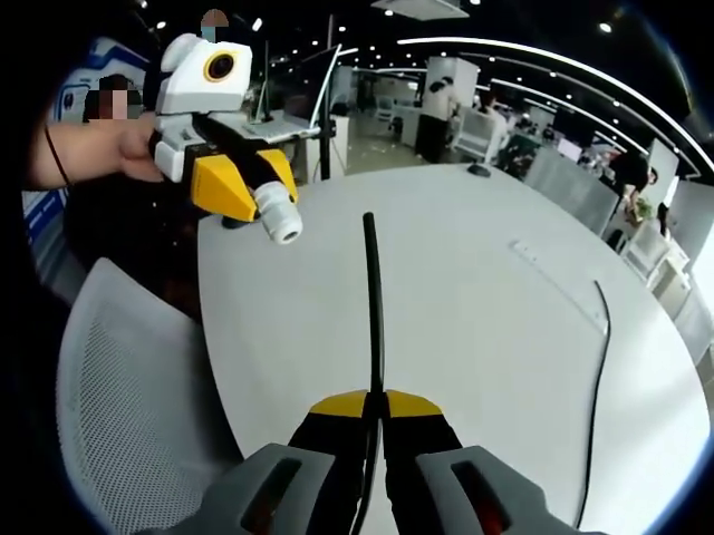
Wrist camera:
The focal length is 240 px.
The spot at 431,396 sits 0.229 m from the camera.
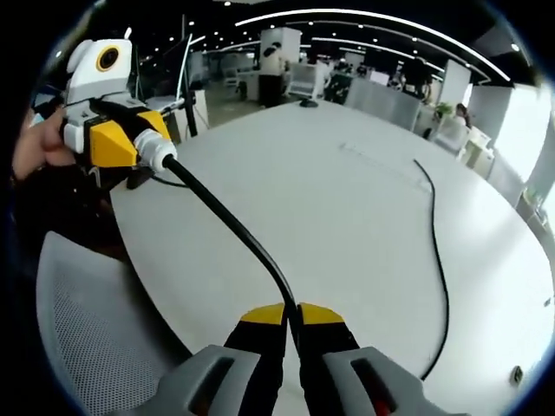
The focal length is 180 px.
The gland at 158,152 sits 0.082 m from the camera.
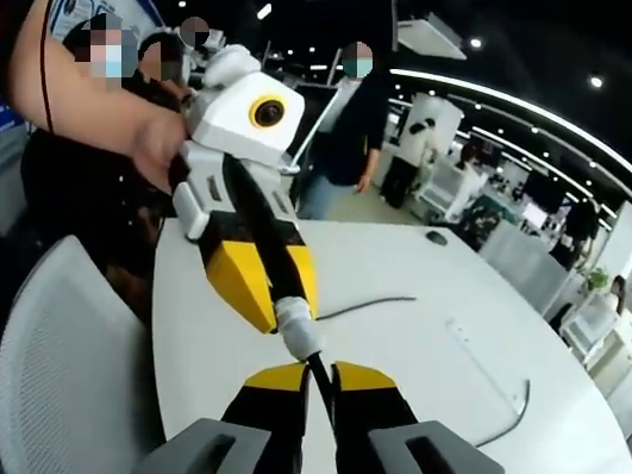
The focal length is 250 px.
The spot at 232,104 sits 0.135 m from the camera.
